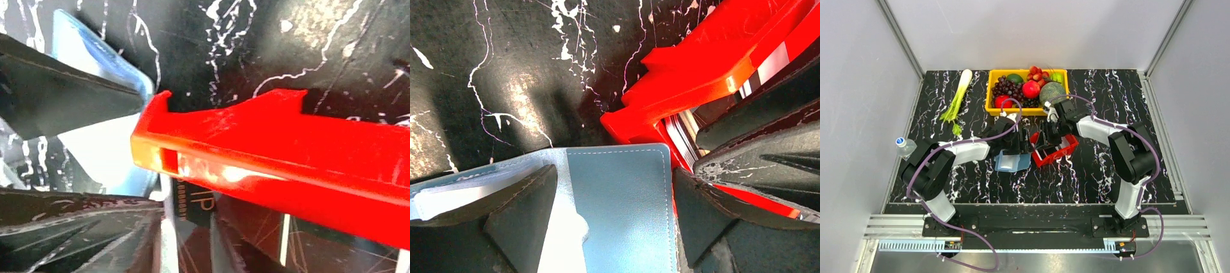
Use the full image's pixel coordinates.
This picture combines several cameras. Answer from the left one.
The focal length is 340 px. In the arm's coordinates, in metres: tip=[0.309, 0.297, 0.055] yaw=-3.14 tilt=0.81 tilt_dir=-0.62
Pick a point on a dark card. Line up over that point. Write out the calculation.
Dark card: pixel (192, 264)
Going straight down, the gripper lands at: (188, 220)
Error right in the image ~ 0.002 m
Error up in the image ~ -0.024 m
Image right, in the arm's axes = (cos(yaw), sin(yaw)) = (cos(-3.14), sin(-3.14)) = (-1.000, -0.002)
Image up, in the arm's axes = (-sin(yaw), cos(yaw)) = (0.002, -1.000)
Move = error right * image right + error up * image up = 0.002 * (-1.000, -0.002) + (-0.024) * (0.002, -1.000) = (-0.002, 0.024) m
Goal = tip + move = (0.309, 0.297) + (-0.002, 0.024) = (0.307, 0.321) m
Distance to move = sqrt((-0.002)**2 + 0.024**2) = 0.024 m
Lined up before moving (within 0.02 m)? 0.024 >= 0.02, so no
